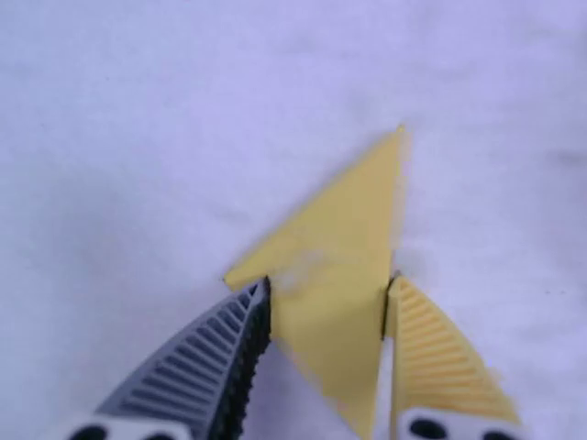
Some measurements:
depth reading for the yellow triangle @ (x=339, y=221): 12.0cm
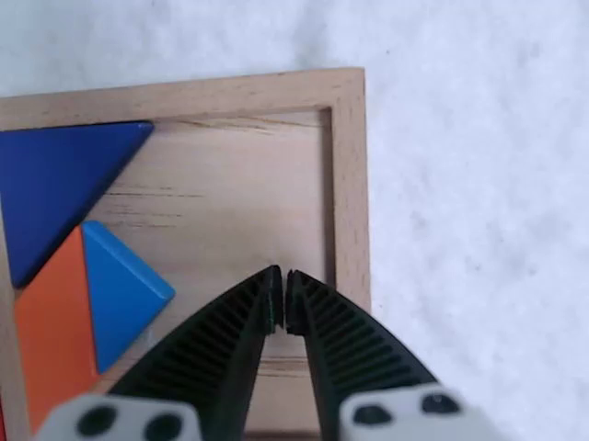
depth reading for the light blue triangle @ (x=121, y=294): 13.3cm
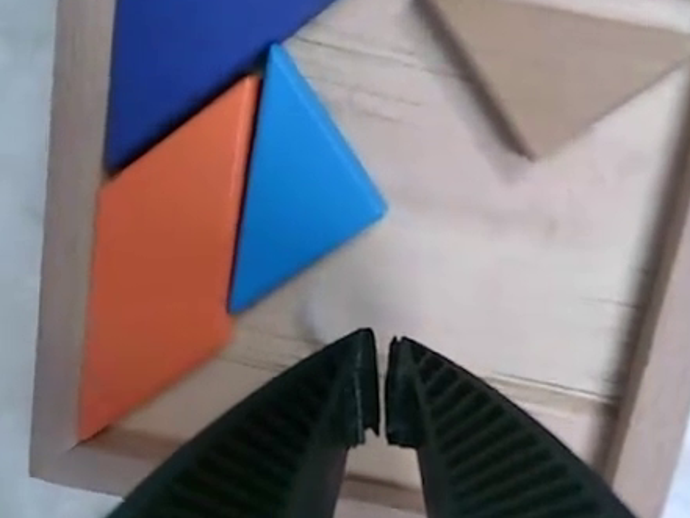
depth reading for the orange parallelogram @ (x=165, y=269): 13.7cm
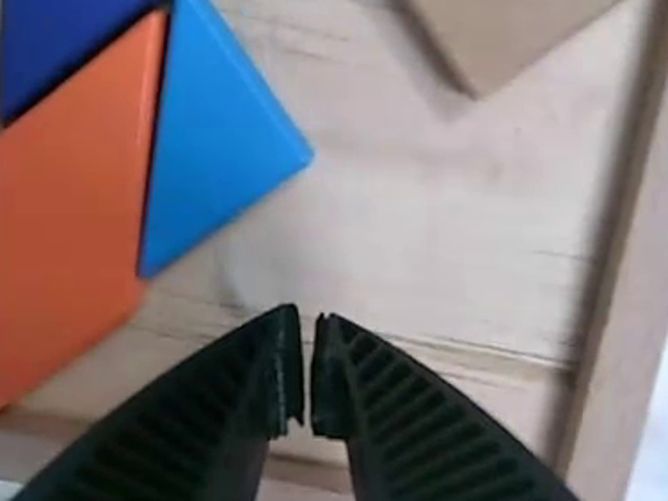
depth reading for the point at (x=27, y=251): 13.8cm
